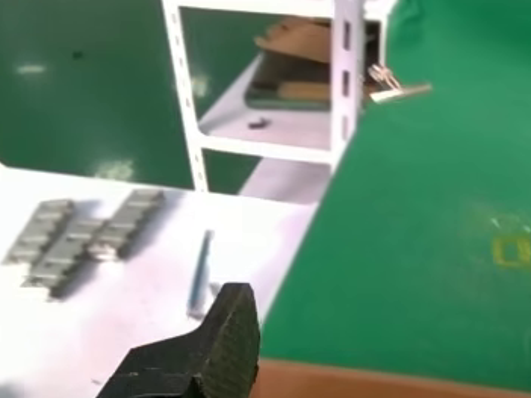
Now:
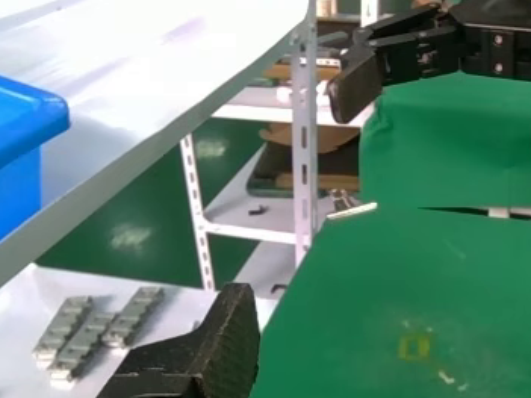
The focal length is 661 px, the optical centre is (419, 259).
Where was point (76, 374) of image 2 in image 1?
[57, 294]
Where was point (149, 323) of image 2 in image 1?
[147, 231]
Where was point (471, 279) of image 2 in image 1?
out of view
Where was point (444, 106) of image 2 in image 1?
out of view
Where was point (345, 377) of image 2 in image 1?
[429, 289]
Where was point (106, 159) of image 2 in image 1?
out of view
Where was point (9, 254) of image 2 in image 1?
out of view
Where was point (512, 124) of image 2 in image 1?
out of view
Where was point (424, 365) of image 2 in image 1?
out of view
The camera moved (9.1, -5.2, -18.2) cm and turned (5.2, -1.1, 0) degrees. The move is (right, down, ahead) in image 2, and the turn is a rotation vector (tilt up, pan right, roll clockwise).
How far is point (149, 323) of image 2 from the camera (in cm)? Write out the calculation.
In image 1: (147, 231)
Lens distortion: small
With the camera's turn undone = (147, 231) rotated by (-5.2, 1.1, 0) degrees = (162, 291)
Disparity in y = 291 - 323 = -32 px
Pixels from centre = 291 - 259 = 32 px
Depth = (focal length · move down - pixels from centre · move ahead) / disparity = (661 · (-5.2) - 32 · (-18.2)) / (-32) = (-3437.2 - (-582.4)) / (-32) = -2854.8 / (-32) = 89.2 cm
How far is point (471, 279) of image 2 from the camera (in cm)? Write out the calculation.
In image 1: out of view, so can't triangulate
Estimated depth ≈ 81.4 cm
